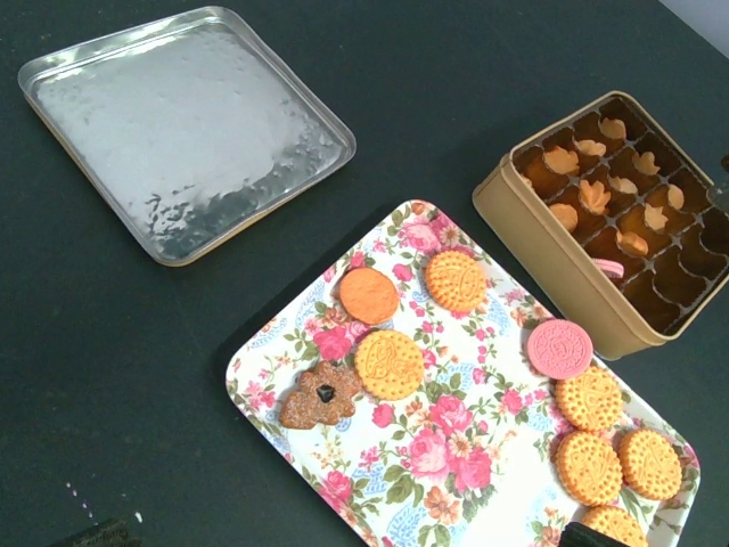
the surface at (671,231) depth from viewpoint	419 mm
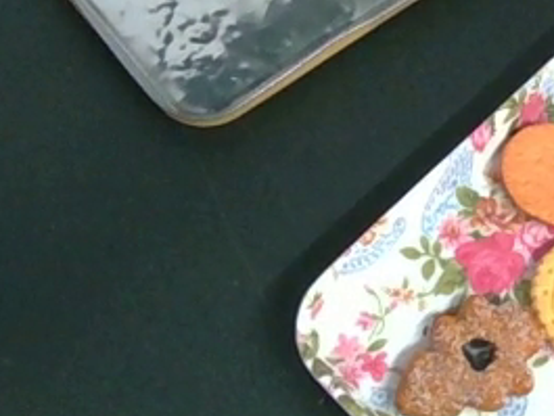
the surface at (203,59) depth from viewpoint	353 mm
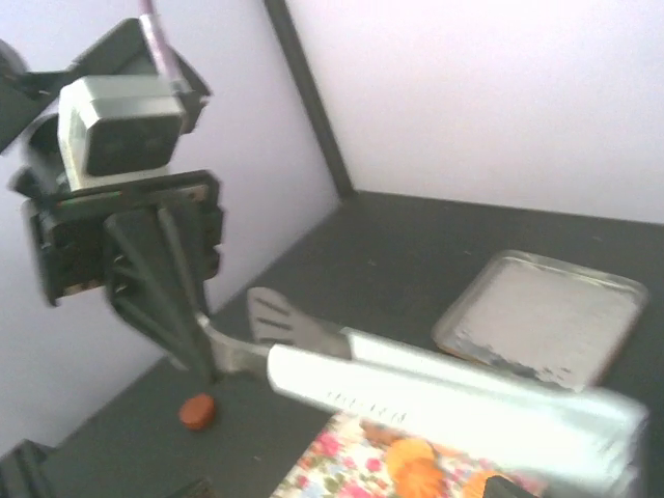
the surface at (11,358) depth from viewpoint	641 mm
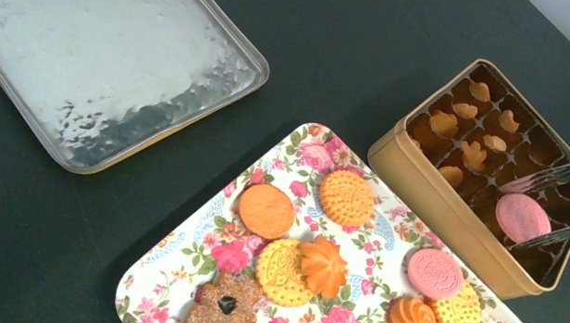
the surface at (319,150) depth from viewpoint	349 mm
